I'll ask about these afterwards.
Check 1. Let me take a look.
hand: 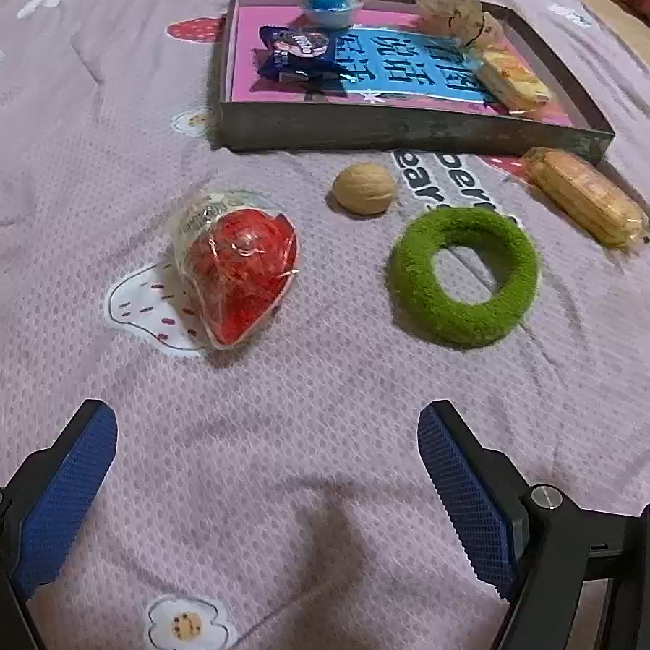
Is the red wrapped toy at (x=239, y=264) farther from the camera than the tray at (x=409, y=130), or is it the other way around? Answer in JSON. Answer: {"estimate": "tray"}
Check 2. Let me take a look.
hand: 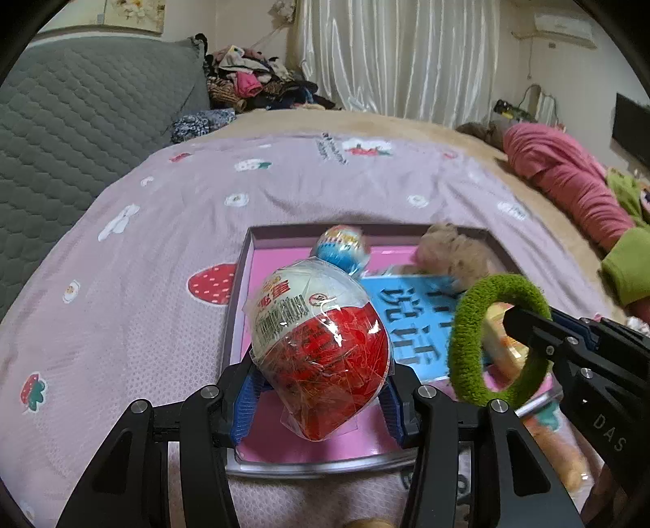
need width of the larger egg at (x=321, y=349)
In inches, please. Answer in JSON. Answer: {"estimate_in": 1.8}
